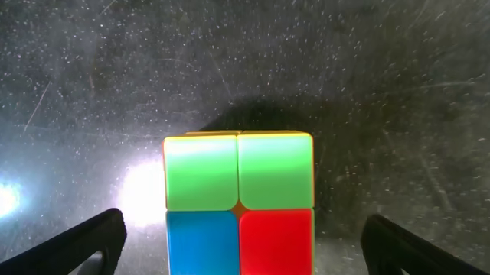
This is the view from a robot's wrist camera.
- So how far away from us is the small colour cube at (238, 202) in this picture?
[1] 14.0 cm [2] 9.1 cm [3] 33.8 cm [4] 21.8 cm
- [2]
- The small colour cube at (238, 202), left or right of the fingertips, and how much?
- 0.3 cm left
